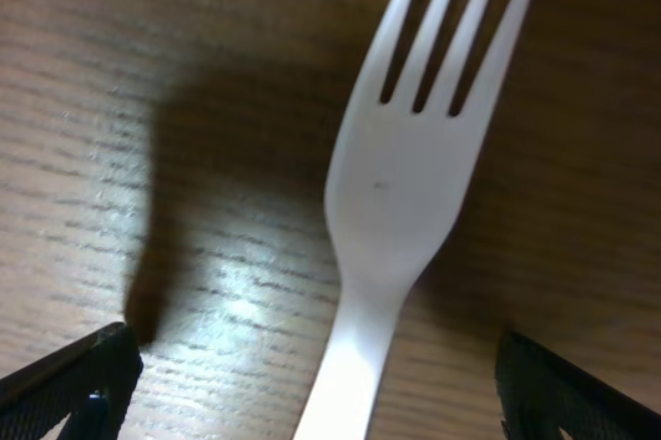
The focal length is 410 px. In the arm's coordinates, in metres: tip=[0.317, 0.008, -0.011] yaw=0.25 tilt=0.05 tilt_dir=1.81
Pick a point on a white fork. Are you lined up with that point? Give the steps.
White fork: at (405, 152)
Where the gripper would land: (311, 350)
Error right in the picture ≈ 0.018 m
Error up in the picture ≈ 0.050 m
Picture right, in the arm's axes = (cos(yaw), sin(yaw)) = (cos(0.25), sin(0.25)) = (0.969, 0.247)
Picture up, in the arm's axes = (-sin(yaw), cos(yaw)) = (-0.247, 0.969)
Move = error right * picture right + error up * picture up = 0.018 * (0.969, 0.247) + 0.050 * (-0.247, 0.969) = (0.005, 0.053) m
New position = tip + move = (0.317, 0.008) + (0.005, 0.053) = (0.322, 0.061) m
Length of the move = sqrt(0.005^2 + 0.053^2) = 0.053 m
Lined up (within 0.02 m)? 0.053 >= 0.02, so no
